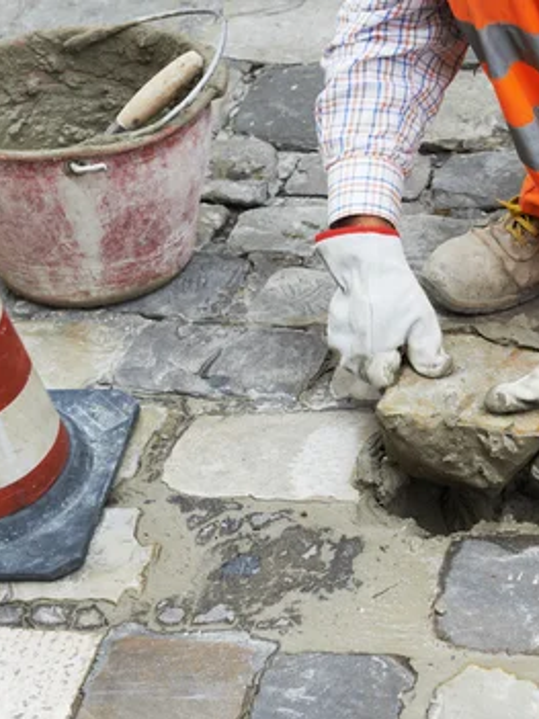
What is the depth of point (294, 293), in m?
3.076
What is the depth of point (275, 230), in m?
3.309
